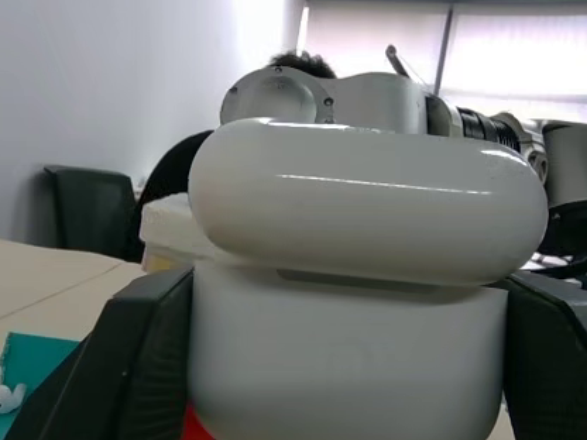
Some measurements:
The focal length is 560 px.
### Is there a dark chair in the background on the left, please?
Yes, there is a dark chair in the background on the left.

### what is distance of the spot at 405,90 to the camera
Around 24.2 cm.

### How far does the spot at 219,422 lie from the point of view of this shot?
I'd estimate 8.6 cm.

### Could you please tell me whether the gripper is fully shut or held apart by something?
The gripper's dark jaws are held apart, with a white object between them.

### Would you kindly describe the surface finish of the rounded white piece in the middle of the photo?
It is smooth and glossy, with bright streaks of reflected light.

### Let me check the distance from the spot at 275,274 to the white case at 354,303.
Around 1.3 cm.

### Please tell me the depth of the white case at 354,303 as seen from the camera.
It's 8.4 cm away.

